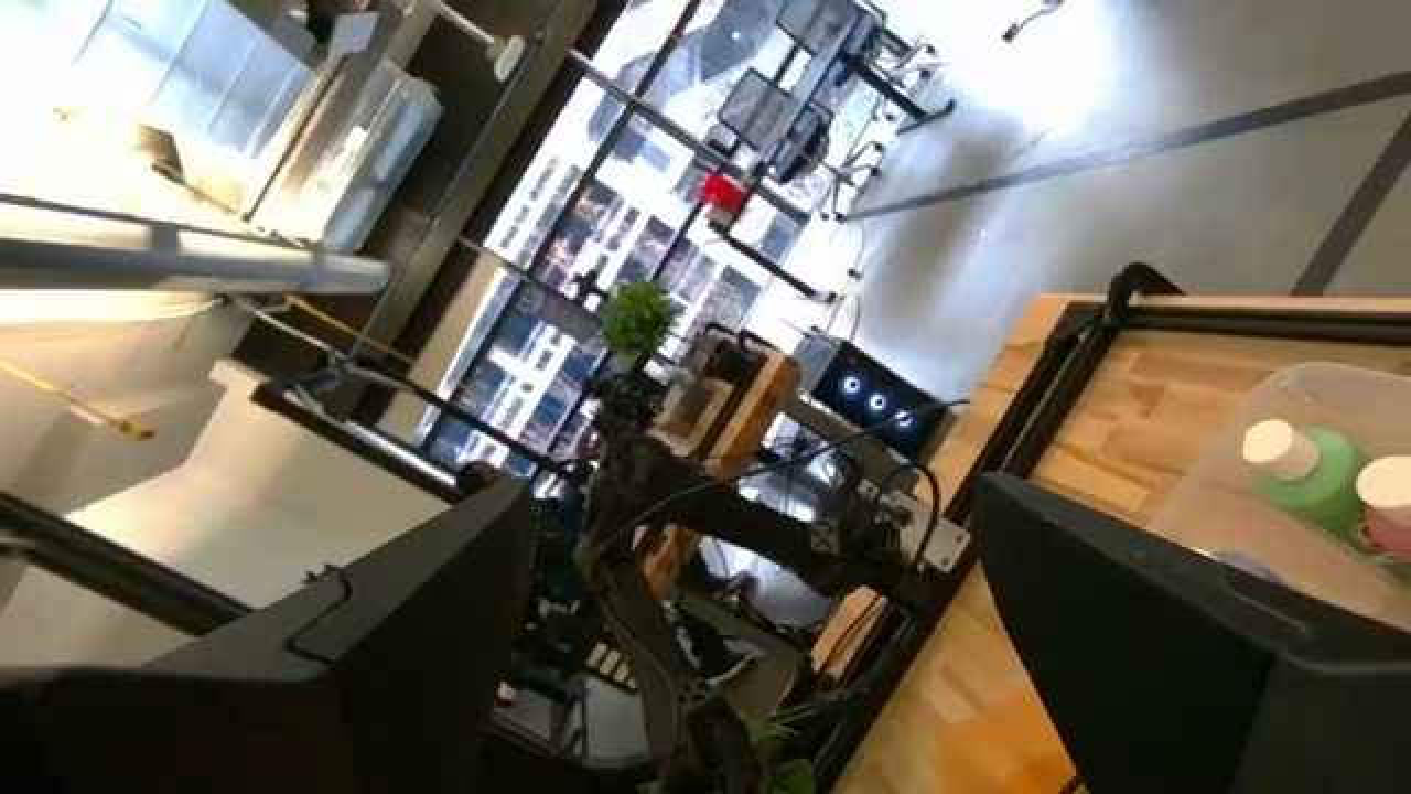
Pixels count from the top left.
Prompt: Compare the depth of the leafy green plant at (640,318) and the bottle at (1310,462); which is closer to the camera?
Response: The bottle.

Prompt: Let's figure out how wide the leafy green plant at (640,318) is. Report lengths in cm. Say it as you would aloud.
Response: Eighteen centimetres.

